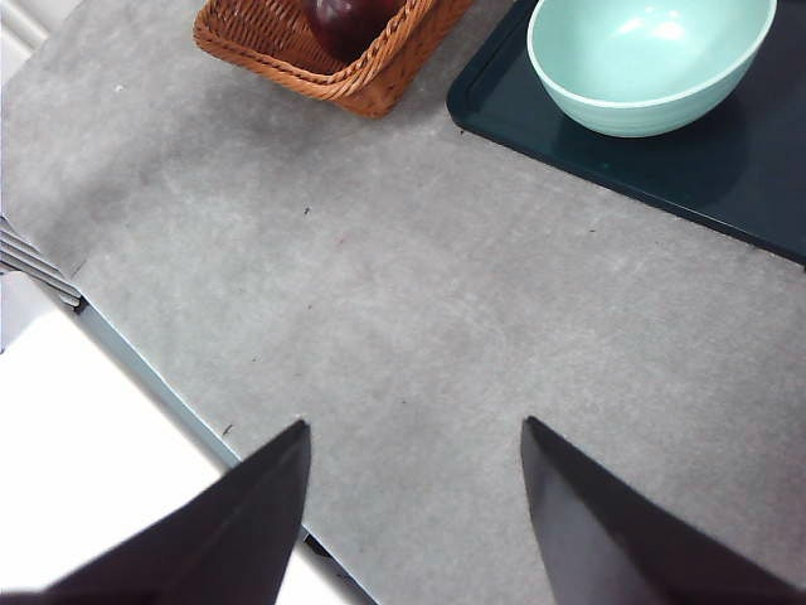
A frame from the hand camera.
The answer for where the dark rectangular tray at 728,170 is vertically in the image relative to the wicker basket at 265,37 is down.
To avoid the teal bowl at 634,68, the gripper should sidestep left.
As the camera sees it, getting the teal bowl at 634,68 to the dark rectangular tray at 728,170 takes a move of 0.032 m to the right, 0.074 m down and 0.047 m back.
To sit at the horizontal centre of the frame, the wicker basket at 265,37 should move right.
